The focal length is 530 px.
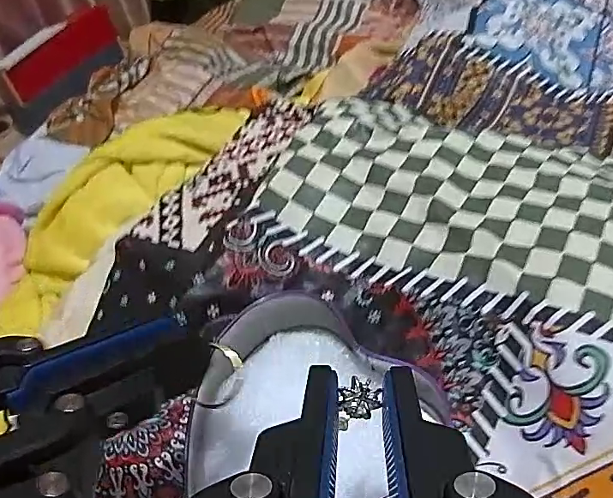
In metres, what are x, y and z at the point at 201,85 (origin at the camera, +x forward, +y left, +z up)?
(0.760, 0.161, 0.244)

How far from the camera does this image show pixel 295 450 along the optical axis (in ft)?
0.291

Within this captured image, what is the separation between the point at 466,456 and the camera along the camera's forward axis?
86 mm

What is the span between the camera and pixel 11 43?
4.665ft

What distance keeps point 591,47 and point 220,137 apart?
14.69 inches

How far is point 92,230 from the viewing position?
419mm

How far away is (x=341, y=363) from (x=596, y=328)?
10.6 cm

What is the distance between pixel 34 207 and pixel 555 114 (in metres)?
0.626

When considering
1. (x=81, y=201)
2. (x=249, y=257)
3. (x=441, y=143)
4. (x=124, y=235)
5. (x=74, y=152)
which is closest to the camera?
(x=249, y=257)

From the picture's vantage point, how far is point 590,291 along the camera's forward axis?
0.201 meters

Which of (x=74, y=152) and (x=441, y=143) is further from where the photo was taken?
(x=74, y=152)

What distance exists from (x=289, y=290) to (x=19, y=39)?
5.415 feet

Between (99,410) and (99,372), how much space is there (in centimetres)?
1.2

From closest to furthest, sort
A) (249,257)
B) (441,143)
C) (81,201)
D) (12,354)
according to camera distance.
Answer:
(12,354) < (249,257) < (441,143) < (81,201)

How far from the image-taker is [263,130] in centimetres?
38.0

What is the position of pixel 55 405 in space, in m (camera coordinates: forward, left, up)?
(0.114, 0.061, -0.037)

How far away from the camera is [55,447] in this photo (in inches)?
4.05

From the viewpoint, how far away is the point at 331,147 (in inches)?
12.33

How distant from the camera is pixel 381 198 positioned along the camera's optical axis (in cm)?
28.3

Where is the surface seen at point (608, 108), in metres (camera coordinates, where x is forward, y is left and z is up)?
(0.394, -0.259, 0.124)

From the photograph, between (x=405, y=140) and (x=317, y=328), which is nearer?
(x=317, y=328)

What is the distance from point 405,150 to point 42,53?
0.973 metres

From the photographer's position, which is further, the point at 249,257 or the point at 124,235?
the point at 124,235
